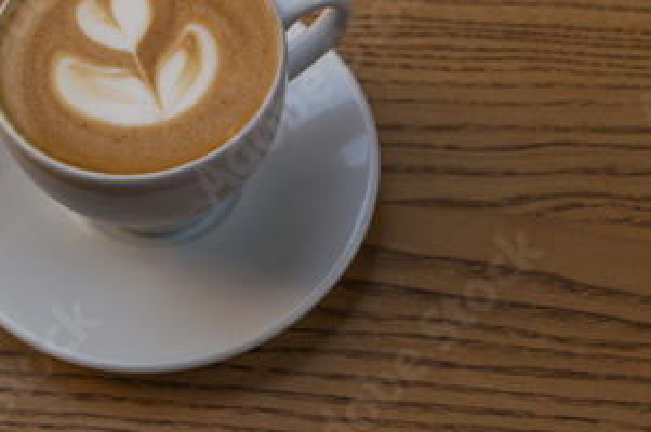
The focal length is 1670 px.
Q1. What would a ruler say the cup base is, lengthwise?
A1. 49 mm

Q2. In the actual world, the white ceramic coffee cup at 217,165 is how far from the white saucer at 167,273?
A2. 54 mm

Q3. Compute the depth of the cup base in camera coordinates.
A3. 577 mm

